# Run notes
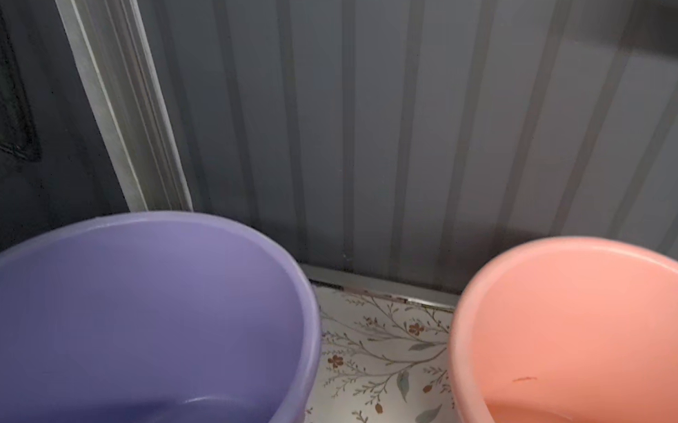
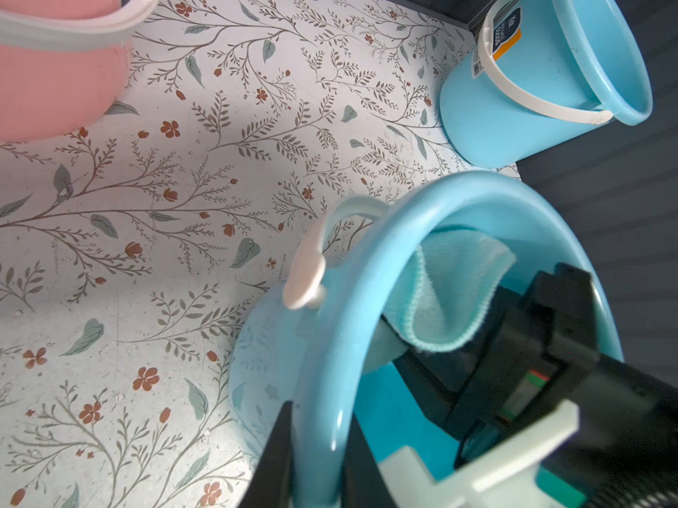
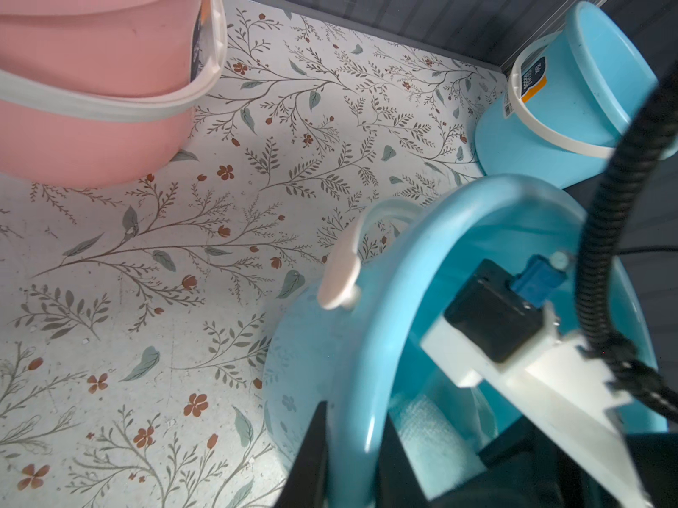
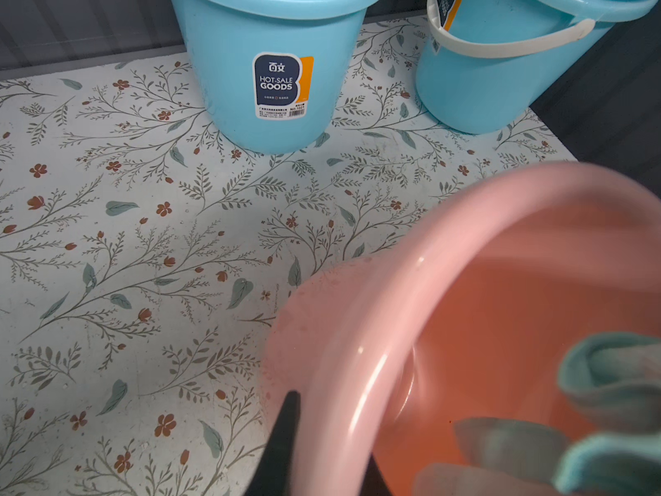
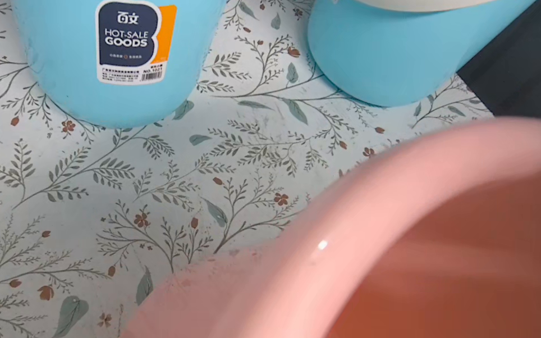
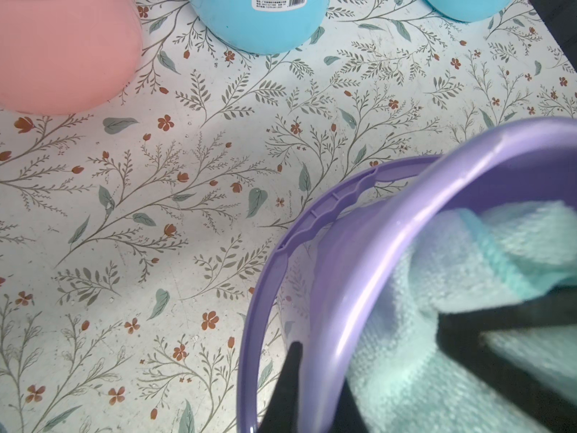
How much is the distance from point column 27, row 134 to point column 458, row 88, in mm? About 508 mm.
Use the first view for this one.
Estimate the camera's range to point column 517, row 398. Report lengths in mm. About 387 mm from the camera.
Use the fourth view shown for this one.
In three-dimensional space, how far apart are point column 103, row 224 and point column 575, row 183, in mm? 367 mm
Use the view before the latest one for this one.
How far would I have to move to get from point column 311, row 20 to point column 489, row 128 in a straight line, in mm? My estimate is 426 mm.
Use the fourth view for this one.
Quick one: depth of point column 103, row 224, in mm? Looks like 279 mm.
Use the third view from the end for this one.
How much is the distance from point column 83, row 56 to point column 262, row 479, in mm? Looks like 556 mm.
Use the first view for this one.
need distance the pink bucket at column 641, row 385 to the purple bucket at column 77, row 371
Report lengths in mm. The distance is about 425 mm.
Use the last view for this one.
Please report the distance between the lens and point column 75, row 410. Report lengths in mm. Maybe 225 mm.
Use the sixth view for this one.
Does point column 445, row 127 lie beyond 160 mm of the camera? yes
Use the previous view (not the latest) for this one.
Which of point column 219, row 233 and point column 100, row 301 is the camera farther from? Point column 219, row 233 lies farther out.
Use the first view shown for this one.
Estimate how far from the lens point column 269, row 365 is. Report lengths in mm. Roughly 380 mm from the viewpoint.
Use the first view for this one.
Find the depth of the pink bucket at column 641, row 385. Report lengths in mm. The camera is 323 mm from the pink bucket at column 641, row 385.
